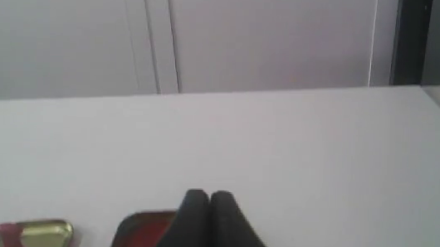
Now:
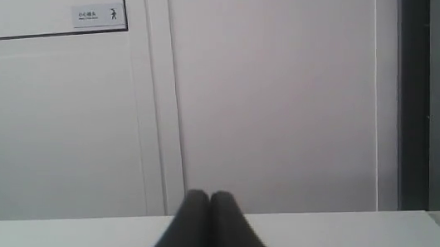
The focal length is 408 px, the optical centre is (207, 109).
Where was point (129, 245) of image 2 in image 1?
[121, 118]
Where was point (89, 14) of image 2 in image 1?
out of view
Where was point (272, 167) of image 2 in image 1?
[267, 46]
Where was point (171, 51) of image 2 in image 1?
out of view
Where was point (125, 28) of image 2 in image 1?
out of view
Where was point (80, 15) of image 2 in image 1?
out of view
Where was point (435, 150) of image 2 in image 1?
[437, 28]
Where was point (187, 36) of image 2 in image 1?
out of view
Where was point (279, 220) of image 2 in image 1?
[271, 95]
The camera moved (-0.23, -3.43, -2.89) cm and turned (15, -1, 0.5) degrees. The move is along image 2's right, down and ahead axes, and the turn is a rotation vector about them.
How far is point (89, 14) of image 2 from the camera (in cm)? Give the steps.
Same point in image 1: out of view, so can't triangulate
Depth: about 93.9 cm
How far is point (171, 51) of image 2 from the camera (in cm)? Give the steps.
Same point in image 1: out of view, so can't triangulate
Depth: about 93.4 cm
